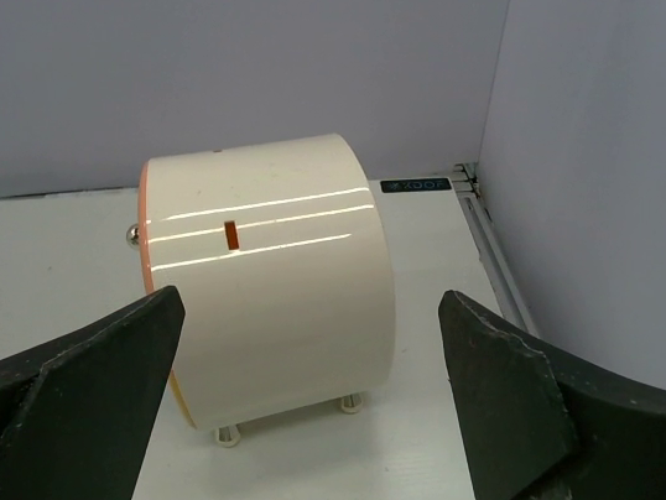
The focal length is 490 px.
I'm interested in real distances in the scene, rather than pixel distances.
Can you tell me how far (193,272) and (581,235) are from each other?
40.2cm

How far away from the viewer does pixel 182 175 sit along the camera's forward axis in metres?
0.368

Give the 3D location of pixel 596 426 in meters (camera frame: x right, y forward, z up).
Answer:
(0.036, 0.065, -0.024)

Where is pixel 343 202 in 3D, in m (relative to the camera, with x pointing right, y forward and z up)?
(0.007, 0.353, 0.035)

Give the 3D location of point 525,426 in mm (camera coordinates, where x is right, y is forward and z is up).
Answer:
(35, 88, -32)

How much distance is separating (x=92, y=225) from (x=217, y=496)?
0.472 meters

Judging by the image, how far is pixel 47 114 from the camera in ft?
2.378

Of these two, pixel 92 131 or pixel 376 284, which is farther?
pixel 92 131

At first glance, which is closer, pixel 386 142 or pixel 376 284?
pixel 376 284

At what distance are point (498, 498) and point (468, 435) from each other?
0.072 ft

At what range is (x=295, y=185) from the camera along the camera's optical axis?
36.0 cm

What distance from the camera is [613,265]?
0.457m

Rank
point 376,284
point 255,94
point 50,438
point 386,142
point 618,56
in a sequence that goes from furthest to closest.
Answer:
point 386,142
point 255,94
point 618,56
point 376,284
point 50,438

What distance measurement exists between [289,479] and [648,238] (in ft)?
1.248

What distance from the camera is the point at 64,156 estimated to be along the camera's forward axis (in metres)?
0.774

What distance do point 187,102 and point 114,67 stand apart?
0.109 metres

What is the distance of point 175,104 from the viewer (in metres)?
0.726

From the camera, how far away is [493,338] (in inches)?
4.12

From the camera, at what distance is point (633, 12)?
0.410 metres

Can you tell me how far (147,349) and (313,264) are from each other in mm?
216

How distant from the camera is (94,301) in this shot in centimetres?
61.8

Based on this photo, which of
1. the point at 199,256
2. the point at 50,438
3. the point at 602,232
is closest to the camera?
the point at 50,438

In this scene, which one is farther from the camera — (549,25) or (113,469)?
(549,25)
